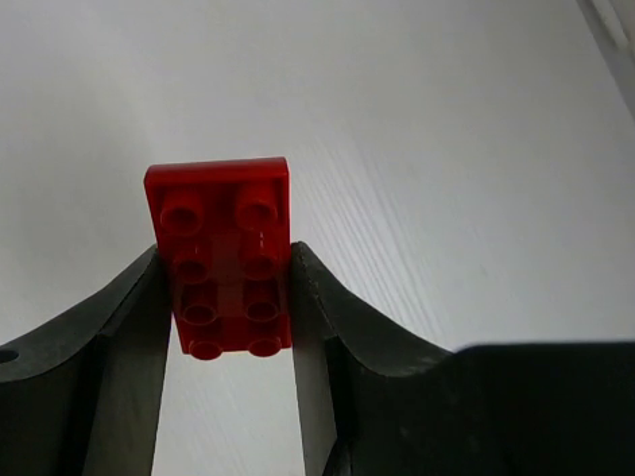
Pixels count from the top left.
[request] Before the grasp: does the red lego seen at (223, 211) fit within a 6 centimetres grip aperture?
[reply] Yes.
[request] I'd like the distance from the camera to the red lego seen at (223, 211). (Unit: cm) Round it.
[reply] 13
